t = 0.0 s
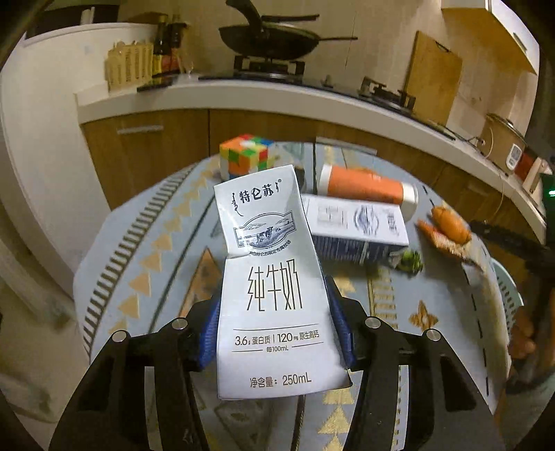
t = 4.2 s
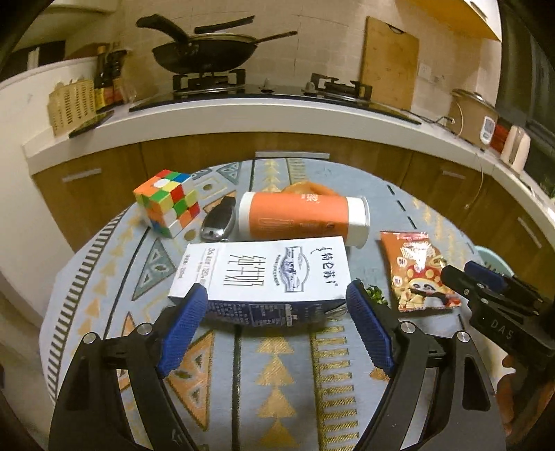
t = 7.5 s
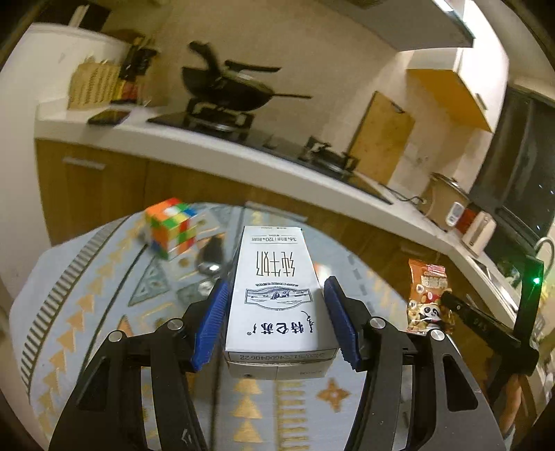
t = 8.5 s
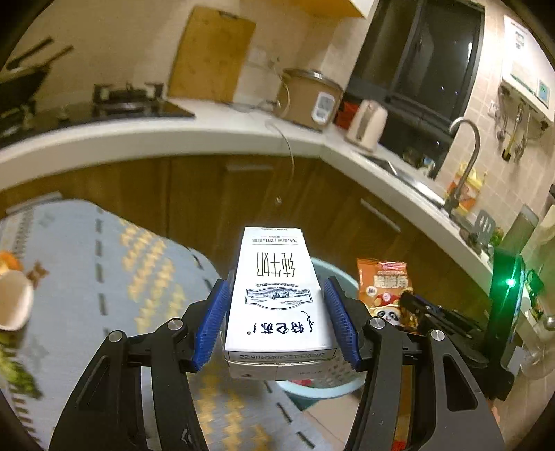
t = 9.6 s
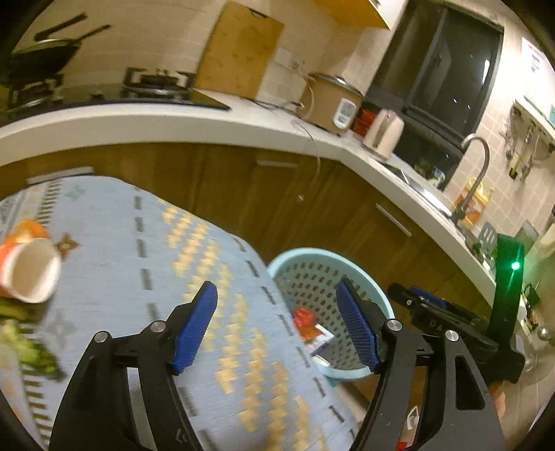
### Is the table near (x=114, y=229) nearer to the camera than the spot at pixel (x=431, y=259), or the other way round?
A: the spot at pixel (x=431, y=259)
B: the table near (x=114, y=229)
B: the table near (x=114, y=229)

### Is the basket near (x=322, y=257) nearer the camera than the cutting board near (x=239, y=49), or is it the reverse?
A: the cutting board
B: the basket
B: the basket

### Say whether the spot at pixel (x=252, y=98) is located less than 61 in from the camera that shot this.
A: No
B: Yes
B: Yes

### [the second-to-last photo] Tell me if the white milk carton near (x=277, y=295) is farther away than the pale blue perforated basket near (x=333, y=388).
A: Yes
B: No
B: No

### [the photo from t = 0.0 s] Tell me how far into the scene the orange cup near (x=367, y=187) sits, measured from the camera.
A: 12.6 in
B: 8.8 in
B: 8.8 in

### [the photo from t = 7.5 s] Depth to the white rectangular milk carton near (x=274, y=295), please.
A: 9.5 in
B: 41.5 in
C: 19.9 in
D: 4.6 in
D: 4.6 in

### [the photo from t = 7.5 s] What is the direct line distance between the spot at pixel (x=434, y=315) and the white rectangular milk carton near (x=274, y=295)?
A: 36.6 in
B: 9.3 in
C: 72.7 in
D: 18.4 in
B: 9.3 in

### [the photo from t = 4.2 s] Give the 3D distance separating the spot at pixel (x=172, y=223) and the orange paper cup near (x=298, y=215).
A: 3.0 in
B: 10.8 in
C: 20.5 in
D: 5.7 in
D: 5.7 in

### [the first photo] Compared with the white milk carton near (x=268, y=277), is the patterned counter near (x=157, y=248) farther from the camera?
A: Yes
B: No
A: Yes

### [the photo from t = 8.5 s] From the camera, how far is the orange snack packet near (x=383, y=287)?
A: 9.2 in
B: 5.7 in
A: 9.2 in

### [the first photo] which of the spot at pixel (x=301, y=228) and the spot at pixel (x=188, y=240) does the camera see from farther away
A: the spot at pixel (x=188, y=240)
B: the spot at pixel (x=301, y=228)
A: the spot at pixel (x=188, y=240)

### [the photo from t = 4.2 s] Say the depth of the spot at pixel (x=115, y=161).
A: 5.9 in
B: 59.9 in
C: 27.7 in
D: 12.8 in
D: 12.8 in

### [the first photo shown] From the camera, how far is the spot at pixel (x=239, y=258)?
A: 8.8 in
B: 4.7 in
B: 4.7 in

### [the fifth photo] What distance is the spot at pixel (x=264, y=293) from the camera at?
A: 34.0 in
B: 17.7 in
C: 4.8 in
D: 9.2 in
D: 9.2 in

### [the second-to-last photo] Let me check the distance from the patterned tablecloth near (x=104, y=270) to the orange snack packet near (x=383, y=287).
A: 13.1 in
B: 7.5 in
A: 13.1 in

